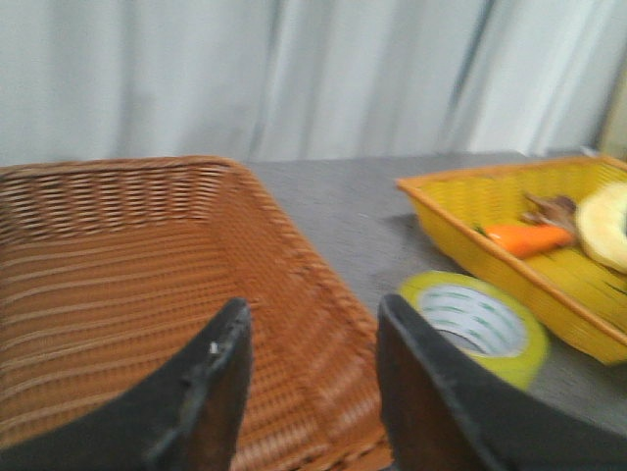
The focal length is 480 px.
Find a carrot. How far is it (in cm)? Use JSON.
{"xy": [523, 240], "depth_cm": 49.8}
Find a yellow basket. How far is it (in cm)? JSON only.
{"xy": [560, 272], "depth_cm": 52.3}
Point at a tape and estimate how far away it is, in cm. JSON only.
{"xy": [480, 318], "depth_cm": 39.7}
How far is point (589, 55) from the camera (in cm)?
84.5
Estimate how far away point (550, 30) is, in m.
0.780
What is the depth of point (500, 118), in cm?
84.1
